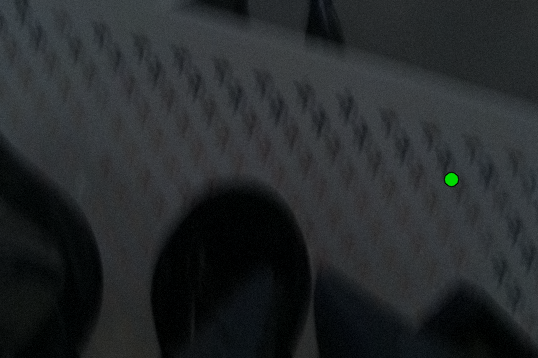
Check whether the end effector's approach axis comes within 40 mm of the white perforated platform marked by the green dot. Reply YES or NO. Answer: NO.
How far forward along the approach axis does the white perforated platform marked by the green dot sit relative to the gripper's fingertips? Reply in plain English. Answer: The approach depth from the fingertips to the white perforated platform marked by the green dot is about 47 mm.
